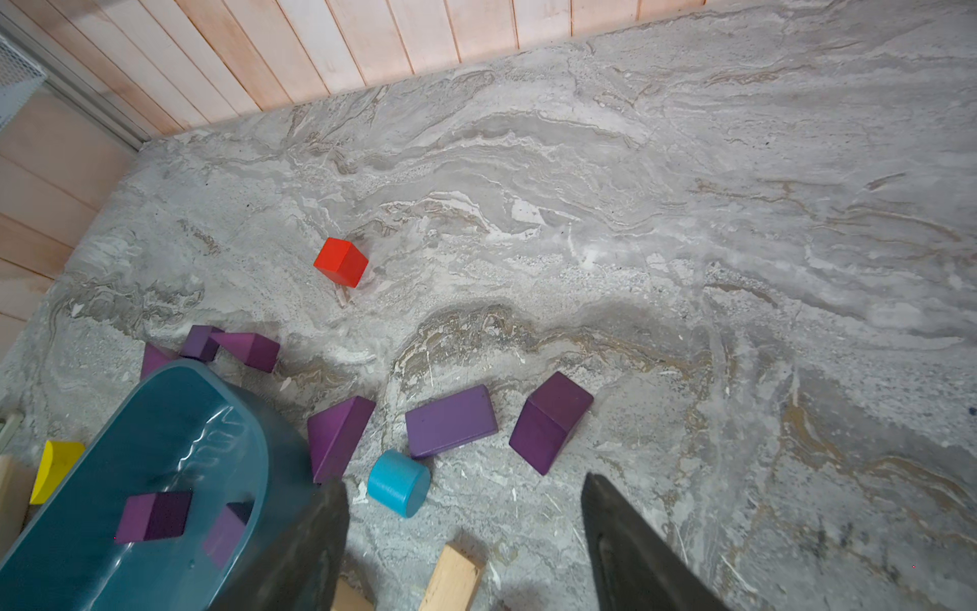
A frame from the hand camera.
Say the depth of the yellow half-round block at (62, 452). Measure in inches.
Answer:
Depth: 13 inches.
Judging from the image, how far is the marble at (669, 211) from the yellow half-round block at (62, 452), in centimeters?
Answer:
About 58 centimeters.
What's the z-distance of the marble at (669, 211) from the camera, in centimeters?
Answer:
Its depth is about 26 centimeters.
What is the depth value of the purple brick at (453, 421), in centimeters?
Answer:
23 centimeters from the camera.
